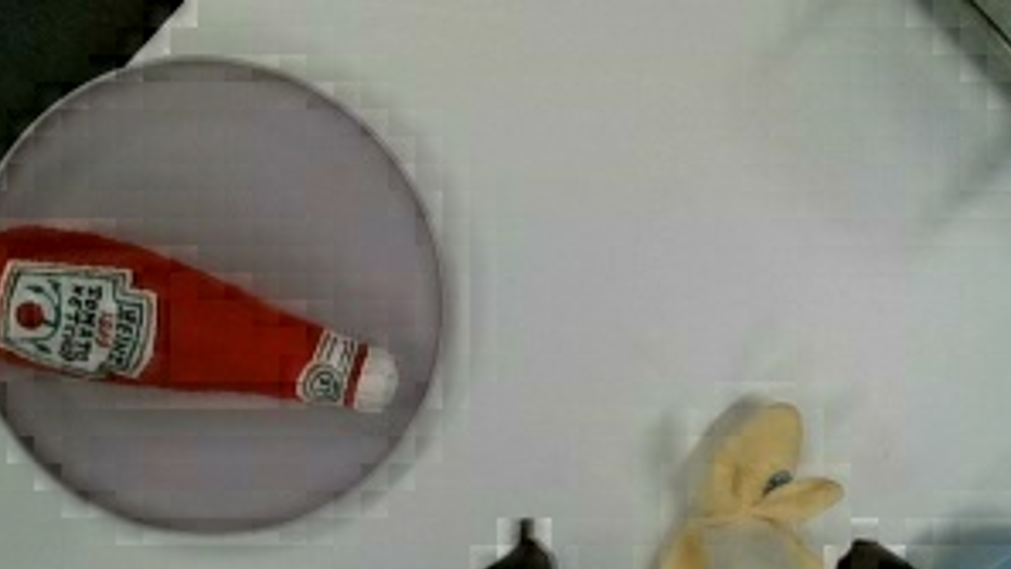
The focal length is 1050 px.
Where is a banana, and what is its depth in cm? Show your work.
Position in the image: (743, 519)
Opposite edges: (700, 496), (821, 565)
Size in pixels = sqrt((821 - 700)^2 + (565 - 496)^2) = 139 px
True size: about 7.6 cm
Depth = focal length * true size / size in pixels = 1050 * 7.6 / 139 = 57.4 cm
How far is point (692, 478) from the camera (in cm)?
56.9
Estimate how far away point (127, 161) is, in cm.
54.8
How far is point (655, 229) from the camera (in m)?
0.572
